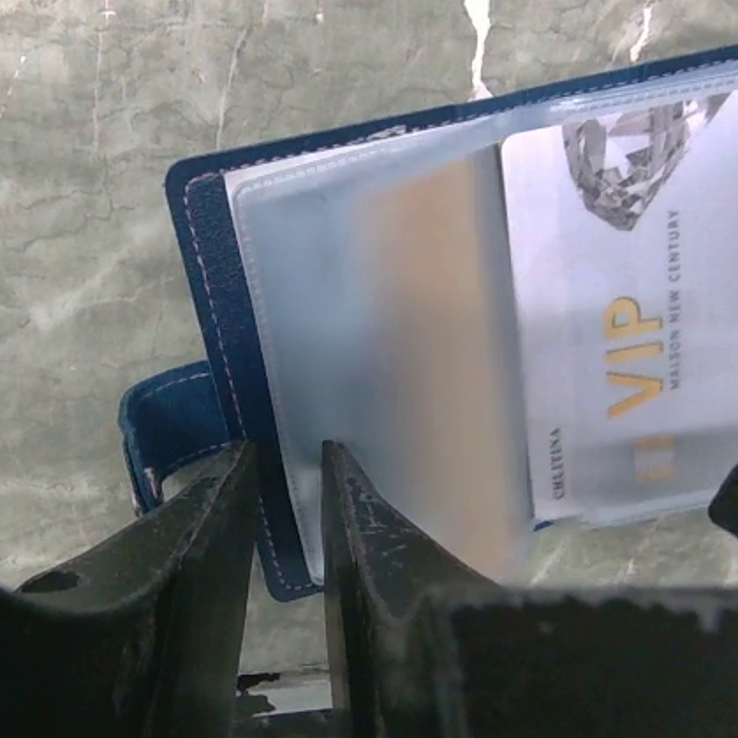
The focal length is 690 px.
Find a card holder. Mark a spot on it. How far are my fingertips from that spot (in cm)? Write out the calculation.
Where the fingertips would meet: at (321, 463), depth ≈ 14.9 cm
Card holder: at (287, 231), depth ≈ 12.9 cm
Forward = object depth − fingertip depth = 12.9 − 14.9 = -2.0 cm
Right of the fingertips ≈ -0.6 cm
Down from the fingertips ≈ -4.6 cm
Distance = √(forward² + right² + down²) = √((-2.0)² + (-0.6)² + (-4.6)²) = 5.1 cm
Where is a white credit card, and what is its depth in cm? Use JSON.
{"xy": [652, 222], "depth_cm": 13.6}
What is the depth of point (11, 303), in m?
0.135
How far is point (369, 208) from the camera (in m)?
0.131
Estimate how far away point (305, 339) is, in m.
0.138
